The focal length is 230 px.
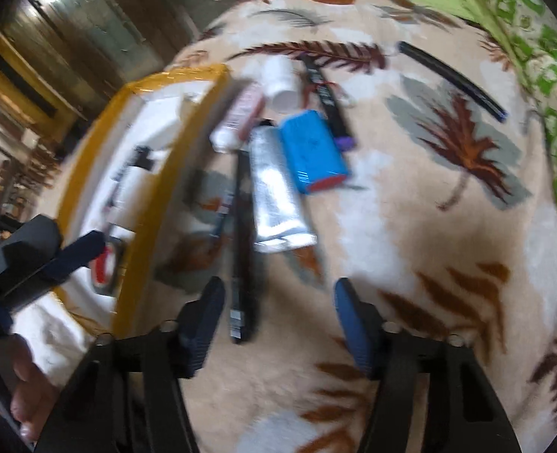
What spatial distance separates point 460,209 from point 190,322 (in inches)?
6.62

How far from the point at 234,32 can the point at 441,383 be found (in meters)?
0.492

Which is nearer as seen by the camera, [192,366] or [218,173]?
[192,366]

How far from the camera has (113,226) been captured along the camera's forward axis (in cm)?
20.7

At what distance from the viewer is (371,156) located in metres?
0.154

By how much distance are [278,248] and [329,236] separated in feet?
0.113

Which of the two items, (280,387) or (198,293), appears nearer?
(280,387)

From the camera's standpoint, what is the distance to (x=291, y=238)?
0.151m

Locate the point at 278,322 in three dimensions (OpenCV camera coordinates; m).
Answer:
(0.000, 0.060, 0.136)

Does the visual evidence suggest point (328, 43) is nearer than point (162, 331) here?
No

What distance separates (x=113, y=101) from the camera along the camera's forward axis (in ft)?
0.762

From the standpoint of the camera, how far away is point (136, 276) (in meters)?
0.153

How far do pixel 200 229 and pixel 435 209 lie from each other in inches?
6.82

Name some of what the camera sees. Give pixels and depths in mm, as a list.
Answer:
- blue battery pack [311,150]: 155 mm
- long black pen [242,267]: 155 mm
- leaf-patterned blanket [413,222]: 131 mm
- black stick [451,79]: 150 mm
- small white bottle [281,83]: 175 mm
- silver tube [278,192]: 157 mm

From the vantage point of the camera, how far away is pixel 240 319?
0.137 m

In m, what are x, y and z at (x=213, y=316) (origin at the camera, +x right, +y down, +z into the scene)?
(-0.029, 0.040, 0.095)

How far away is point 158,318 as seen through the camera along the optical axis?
16.2cm

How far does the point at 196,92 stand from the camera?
241 millimetres
